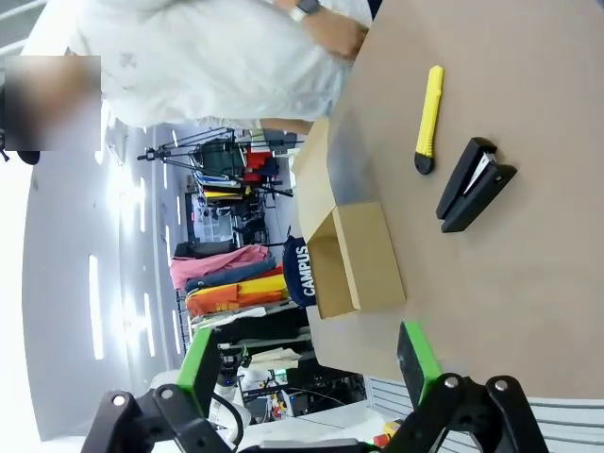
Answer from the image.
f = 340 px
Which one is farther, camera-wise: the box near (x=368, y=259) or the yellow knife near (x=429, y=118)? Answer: The box.
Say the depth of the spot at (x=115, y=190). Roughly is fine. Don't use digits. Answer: Four hundred twenty-four centimetres.
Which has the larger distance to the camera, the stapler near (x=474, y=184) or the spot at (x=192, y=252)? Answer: The spot at (x=192, y=252).
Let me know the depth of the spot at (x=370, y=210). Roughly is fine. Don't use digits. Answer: Fifty-eight centimetres.
